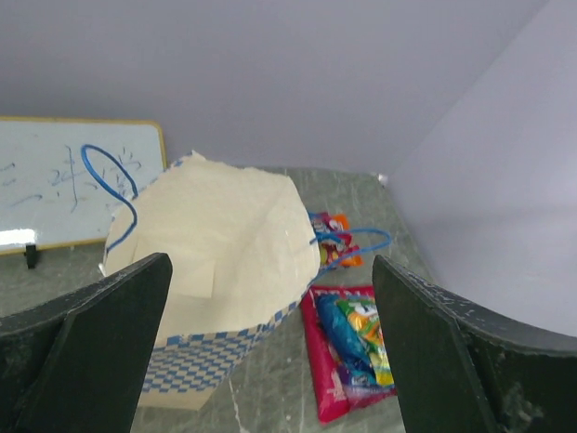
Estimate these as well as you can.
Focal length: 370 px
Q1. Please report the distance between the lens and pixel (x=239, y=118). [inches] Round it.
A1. 31 inches

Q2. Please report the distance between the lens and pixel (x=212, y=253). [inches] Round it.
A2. 28 inches

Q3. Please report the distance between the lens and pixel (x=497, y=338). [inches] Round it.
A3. 3 inches

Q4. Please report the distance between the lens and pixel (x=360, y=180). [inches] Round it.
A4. 43 inches

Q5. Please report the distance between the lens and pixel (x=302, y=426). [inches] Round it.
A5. 24 inches

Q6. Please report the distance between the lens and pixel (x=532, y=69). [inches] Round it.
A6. 31 inches

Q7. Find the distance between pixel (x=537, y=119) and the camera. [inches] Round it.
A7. 31 inches

